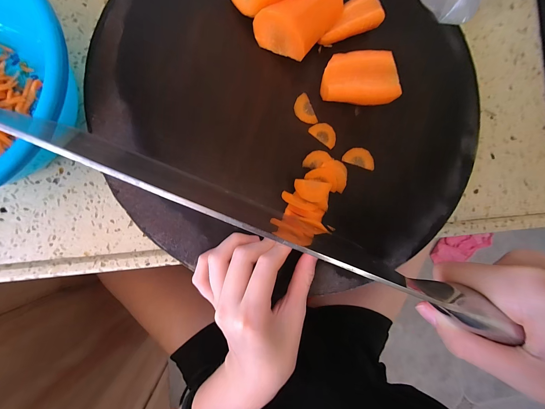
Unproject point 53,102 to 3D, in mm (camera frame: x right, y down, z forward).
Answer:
(-150, -70, 163)

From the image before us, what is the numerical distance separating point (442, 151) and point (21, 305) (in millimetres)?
548

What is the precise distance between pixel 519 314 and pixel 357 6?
0.24 meters

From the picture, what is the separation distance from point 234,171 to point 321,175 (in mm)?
72

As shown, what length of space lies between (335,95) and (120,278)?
48.1 centimetres

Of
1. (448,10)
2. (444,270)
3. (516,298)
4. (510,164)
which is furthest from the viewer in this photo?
(510,164)

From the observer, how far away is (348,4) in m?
0.20

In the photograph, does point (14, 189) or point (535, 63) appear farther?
point (535, 63)

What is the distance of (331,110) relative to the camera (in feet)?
0.69

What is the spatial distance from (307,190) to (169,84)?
141 millimetres

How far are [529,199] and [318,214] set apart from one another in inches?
10.91

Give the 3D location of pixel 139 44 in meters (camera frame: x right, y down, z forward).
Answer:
(-0.108, -0.130, 0.194)

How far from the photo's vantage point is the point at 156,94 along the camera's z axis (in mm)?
192

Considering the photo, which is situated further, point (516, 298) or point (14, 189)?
point (14, 189)

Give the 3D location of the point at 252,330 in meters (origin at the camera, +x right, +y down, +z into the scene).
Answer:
(-0.012, 0.077, 0.146)

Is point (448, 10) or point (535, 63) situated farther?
point (535, 63)

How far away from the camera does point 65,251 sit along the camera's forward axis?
220 mm

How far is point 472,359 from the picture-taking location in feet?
0.39

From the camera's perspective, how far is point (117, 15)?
0.19m

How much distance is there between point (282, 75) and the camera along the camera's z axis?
20.7 centimetres

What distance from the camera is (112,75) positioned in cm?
19.0

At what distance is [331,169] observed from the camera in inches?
7.76

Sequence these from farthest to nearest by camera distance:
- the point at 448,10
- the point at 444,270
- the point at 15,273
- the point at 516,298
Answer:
the point at 15,273 > the point at 448,10 > the point at 444,270 > the point at 516,298
